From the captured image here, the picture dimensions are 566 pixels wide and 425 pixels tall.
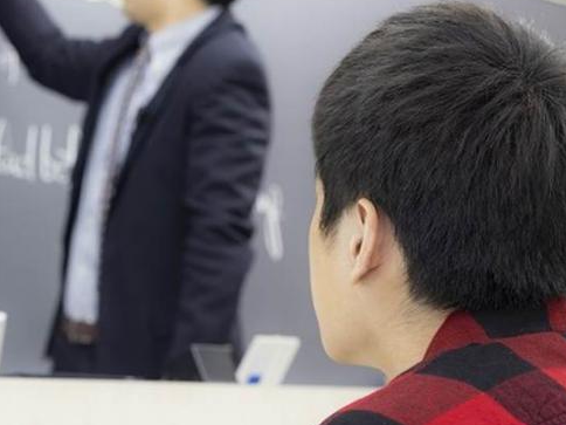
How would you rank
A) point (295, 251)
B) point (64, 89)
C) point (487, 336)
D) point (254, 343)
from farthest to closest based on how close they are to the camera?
point (295, 251)
point (64, 89)
point (254, 343)
point (487, 336)

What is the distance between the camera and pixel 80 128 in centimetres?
269

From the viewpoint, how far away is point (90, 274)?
7.94 ft

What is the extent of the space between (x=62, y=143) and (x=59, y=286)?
27 centimetres

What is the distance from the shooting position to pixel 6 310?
2.49 m

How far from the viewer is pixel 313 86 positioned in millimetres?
3233

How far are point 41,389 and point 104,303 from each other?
2.79ft

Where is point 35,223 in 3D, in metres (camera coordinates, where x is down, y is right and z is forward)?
(0.02, -0.45, 2.57)

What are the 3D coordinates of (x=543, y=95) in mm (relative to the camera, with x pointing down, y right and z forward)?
(-78, 173, 969)

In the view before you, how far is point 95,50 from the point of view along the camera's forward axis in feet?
8.41

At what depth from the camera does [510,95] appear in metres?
0.96

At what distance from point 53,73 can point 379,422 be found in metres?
1.80

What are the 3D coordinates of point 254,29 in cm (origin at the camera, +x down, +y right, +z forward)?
(-40, -6, 309)

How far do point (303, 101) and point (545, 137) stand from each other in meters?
2.26

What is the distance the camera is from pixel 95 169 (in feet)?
8.04

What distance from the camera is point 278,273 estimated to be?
303 centimetres

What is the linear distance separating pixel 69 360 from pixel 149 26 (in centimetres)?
60

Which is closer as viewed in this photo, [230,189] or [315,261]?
[315,261]

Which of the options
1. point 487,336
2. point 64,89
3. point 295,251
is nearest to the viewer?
point 487,336

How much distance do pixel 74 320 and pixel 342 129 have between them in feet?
4.91

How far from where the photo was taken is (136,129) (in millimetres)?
2381

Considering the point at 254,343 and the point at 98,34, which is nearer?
the point at 254,343

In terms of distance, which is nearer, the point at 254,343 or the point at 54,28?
the point at 254,343
